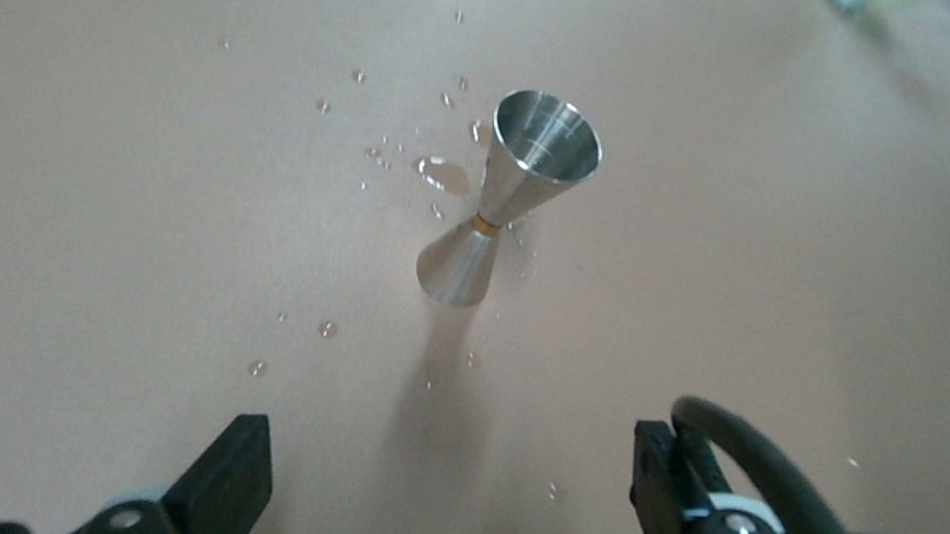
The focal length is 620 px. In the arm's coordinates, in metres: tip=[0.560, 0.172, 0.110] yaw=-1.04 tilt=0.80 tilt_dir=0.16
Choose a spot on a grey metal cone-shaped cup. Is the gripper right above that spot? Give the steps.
Grey metal cone-shaped cup: at (510, 195)
Going straight down, the gripper lands at: (369, 532)
Error right in the picture ≈ 0.029 m
Error up in the picture ≈ 0.111 m
Picture right, in the arm's axes = (cos(yaw), sin(yaw)) = (cos(-1.04), sin(-1.04)) = (0.506, -0.862)
Picture up, in the arm's axes = (-sin(yaw), cos(yaw)) = (0.862, 0.506)
Move = error right × picture right + error up × picture up = 0.029 × (0.506, -0.862) + 0.111 × (0.862, 0.506) = (0.110, 0.031) m
Target = tip + move = (0.560, 0.172) + (0.110, 0.031) = (0.670, 0.203) m
Length of the move = √(0.110² + 0.031²) = 0.114 m
Lined up (within 0.02 m)? 0.114 ≥ 0.02, so no
